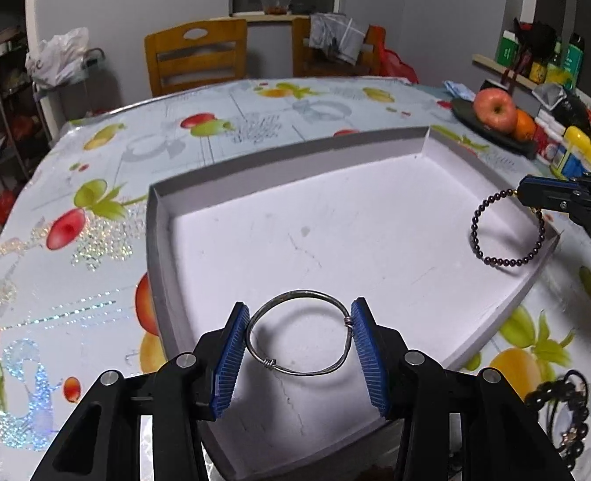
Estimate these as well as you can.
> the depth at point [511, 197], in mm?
About 200mm.
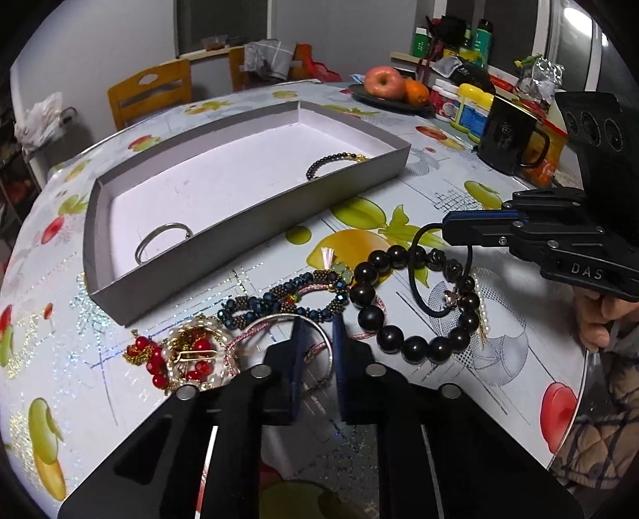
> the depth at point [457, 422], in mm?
About 50mm.
